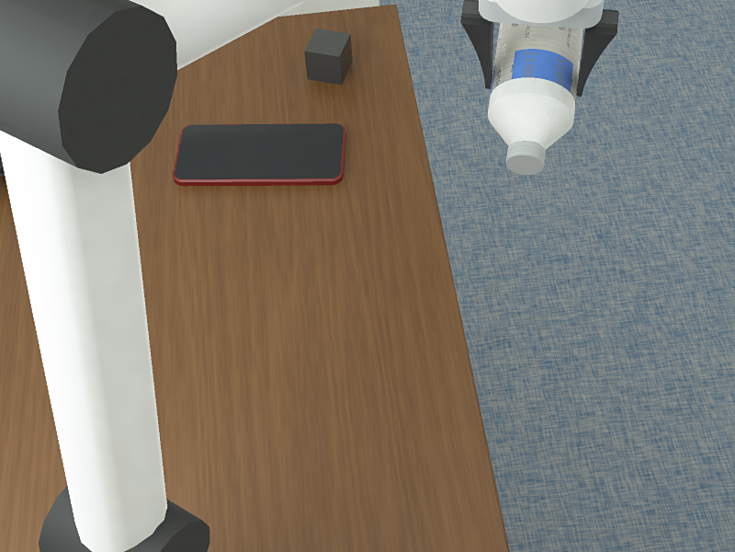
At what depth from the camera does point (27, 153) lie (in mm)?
427

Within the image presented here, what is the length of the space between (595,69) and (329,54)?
4.118ft

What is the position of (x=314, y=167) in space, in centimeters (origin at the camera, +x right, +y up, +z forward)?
(-4.7, 9.7, 101.6)

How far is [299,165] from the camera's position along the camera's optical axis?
101.9cm

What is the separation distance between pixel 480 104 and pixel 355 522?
1470 millimetres

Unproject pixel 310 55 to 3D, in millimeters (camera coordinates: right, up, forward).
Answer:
(-54, 209, 1080)

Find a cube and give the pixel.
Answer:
[328, 56]

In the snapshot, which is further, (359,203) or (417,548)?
(359,203)

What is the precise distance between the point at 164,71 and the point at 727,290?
1.579 metres

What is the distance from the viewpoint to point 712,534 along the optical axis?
1.590 m

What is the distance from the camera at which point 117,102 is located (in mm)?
414

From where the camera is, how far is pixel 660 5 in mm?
2331

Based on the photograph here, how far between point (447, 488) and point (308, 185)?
1.061 feet

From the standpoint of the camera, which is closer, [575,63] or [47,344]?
[47,344]

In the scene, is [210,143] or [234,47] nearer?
[210,143]

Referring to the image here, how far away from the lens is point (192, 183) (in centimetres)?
101.6

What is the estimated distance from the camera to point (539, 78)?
2.936 feet

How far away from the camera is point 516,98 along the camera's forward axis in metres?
0.894
